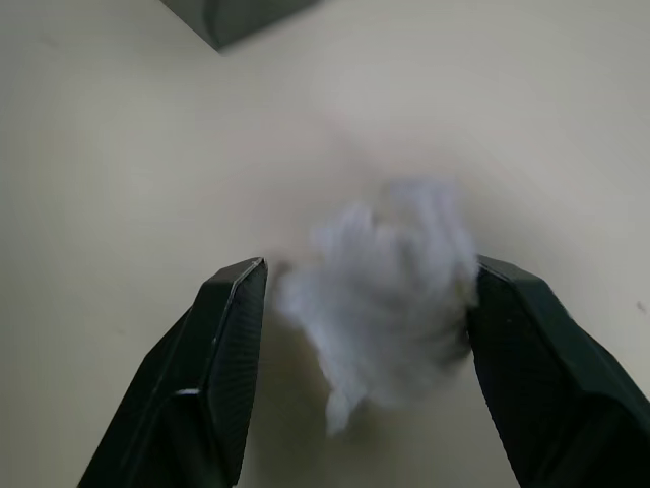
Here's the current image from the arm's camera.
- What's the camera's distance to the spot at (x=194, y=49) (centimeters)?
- Roughly 15.7 cm from the viewpoint.
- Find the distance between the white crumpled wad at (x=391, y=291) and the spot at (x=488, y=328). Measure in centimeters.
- About 2.1 cm, straight-line.
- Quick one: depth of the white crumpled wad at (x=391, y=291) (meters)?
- Depth: 0.087 m.
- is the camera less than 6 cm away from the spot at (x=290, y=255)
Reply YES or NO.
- NO
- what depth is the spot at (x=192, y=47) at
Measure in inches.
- Its depth is about 6.2 in.
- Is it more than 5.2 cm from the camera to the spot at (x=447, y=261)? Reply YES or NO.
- YES
